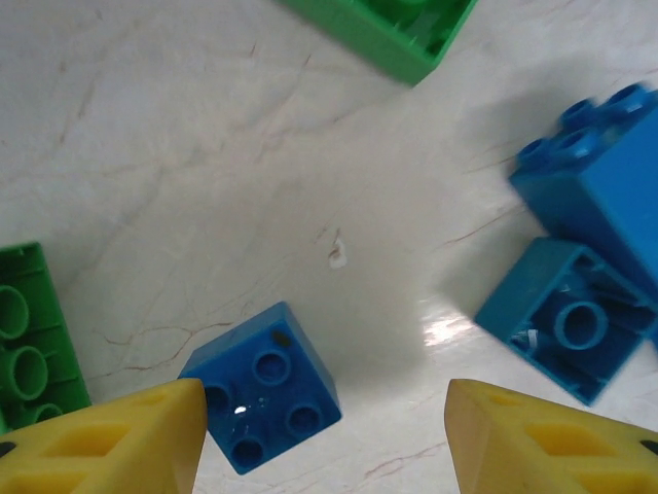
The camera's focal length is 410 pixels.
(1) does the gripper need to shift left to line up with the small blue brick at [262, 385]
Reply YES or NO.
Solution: YES
